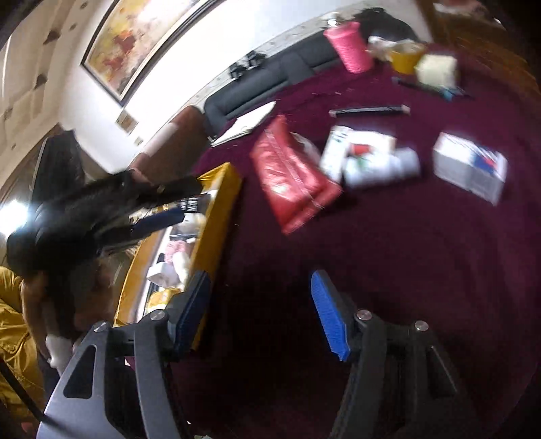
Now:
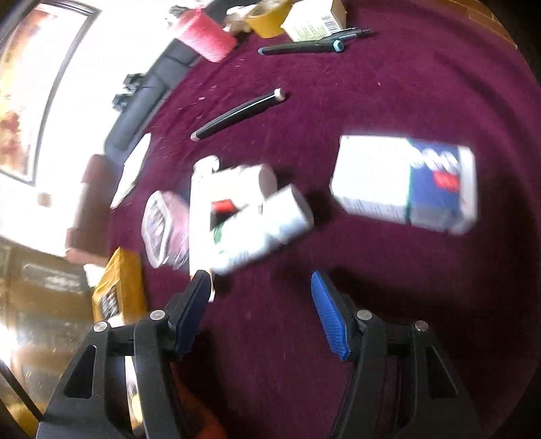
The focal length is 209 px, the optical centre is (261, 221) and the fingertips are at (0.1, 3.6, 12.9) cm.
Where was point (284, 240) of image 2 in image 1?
[402, 176]
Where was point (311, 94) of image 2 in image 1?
[426, 116]
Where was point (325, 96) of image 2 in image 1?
[434, 120]
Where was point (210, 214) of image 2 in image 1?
[349, 149]
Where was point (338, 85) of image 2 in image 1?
[444, 117]
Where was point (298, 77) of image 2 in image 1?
[418, 104]
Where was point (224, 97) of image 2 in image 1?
[360, 98]
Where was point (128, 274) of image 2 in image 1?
[230, 183]
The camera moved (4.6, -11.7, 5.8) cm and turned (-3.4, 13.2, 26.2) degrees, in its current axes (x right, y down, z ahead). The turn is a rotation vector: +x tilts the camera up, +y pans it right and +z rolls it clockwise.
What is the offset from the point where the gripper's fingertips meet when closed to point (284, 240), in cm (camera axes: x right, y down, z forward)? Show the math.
In image 1: (402, 176)
Lens distortion: too large to triangulate
Depth ≈ 12.3 cm
Right of the camera = (x - centre x) * depth / focal length = (284 - 261) * 12.3 / 209 = 1.4 cm
Down from the camera = (y - centre y) * depth / focal length = (240 - 221) * 12.3 / 209 = 1.1 cm
From the fingertips = (right, down, depth) - fingertips = (1.4, 1.1, 12.3) - (0.1, 3.6, 12.9) = (1.3, -2.5, -0.6) cm
Between the fingers? no
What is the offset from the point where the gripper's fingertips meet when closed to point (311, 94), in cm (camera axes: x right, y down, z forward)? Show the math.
In image 1: (426, 116)
Lens distortion: too large to triangulate
Depth ≈ 16.5 cm
Right of the camera ≈ 4.7 cm
Down from the camera ≈ -12.0 cm
From the fingertips = (right, down, depth) - fingertips = (4.7, -12.0, 16.5) - (0.1, 3.6, 12.9) = (4.6, -15.6, 3.6) cm
Between the fingers? no
